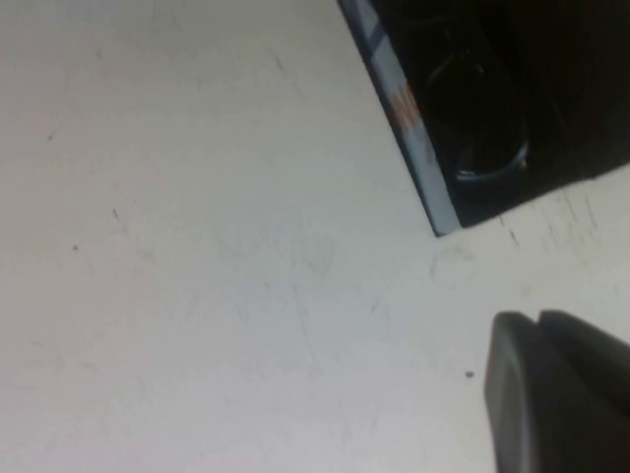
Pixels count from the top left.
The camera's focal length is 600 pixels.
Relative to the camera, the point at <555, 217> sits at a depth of 31.5 centimeters.
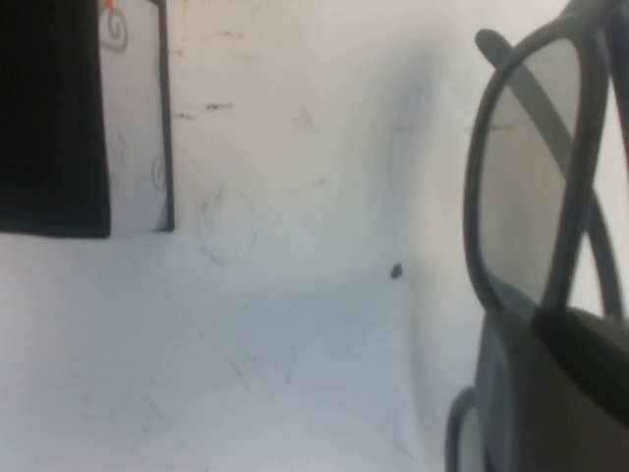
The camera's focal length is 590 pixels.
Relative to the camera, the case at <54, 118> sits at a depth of 15.3 centimeters.
